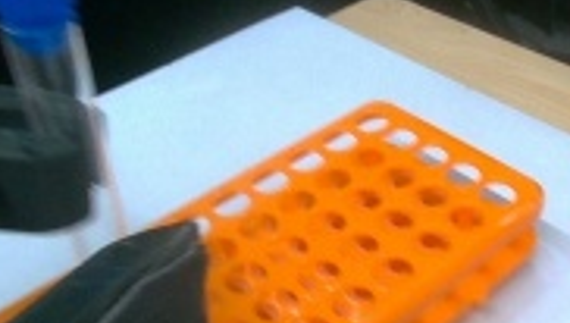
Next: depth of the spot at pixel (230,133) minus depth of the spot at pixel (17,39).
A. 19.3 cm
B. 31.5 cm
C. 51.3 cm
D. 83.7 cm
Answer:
B
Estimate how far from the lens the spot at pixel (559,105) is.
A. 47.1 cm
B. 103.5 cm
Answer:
A
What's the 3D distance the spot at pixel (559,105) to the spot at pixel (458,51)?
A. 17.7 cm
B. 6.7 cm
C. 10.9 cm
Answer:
C
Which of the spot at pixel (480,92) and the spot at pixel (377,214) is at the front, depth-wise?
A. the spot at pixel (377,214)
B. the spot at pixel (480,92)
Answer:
A
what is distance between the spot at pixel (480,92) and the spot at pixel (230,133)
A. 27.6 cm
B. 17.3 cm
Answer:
B
